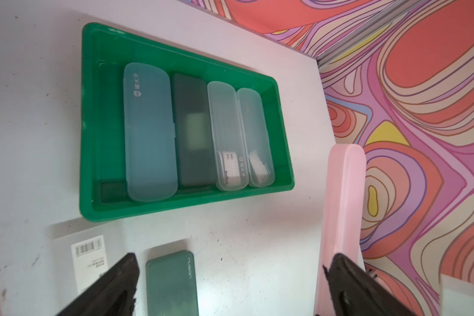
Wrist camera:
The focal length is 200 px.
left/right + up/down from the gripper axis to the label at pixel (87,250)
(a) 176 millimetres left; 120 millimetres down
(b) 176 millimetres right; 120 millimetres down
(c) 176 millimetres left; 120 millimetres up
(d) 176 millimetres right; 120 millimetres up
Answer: (a)
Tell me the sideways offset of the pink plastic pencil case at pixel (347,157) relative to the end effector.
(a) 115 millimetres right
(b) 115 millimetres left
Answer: (a)
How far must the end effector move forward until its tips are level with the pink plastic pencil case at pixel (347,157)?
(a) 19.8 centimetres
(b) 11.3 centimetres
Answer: (b)
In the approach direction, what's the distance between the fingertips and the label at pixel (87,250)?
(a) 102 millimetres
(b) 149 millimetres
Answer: (a)
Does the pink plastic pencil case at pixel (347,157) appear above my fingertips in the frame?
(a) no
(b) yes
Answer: (b)
